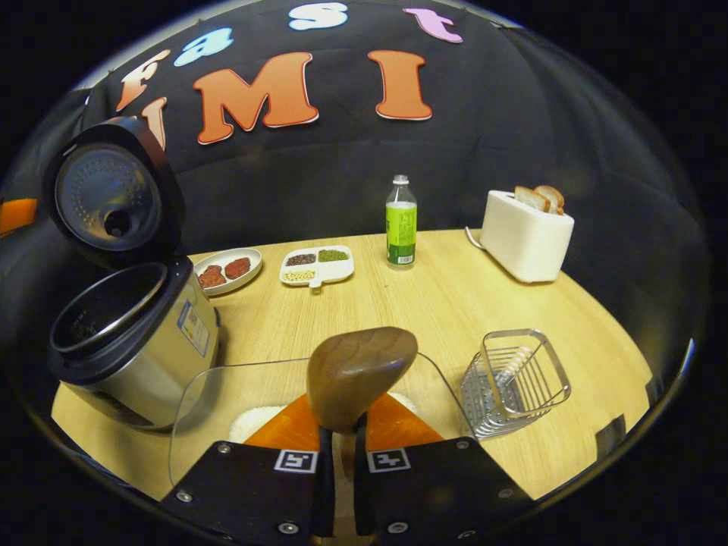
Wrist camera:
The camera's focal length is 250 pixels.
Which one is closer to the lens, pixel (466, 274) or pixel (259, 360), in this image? Closer: pixel (259, 360)
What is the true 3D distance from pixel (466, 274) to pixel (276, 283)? They're about 41.0 centimeters apart.
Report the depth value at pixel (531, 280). Approximately 41.1 centimeters.
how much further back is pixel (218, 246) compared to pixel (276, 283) By about 21.0 centimeters.
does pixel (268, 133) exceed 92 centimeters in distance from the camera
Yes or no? No.
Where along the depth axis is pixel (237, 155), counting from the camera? It's about 54.9 centimeters away.
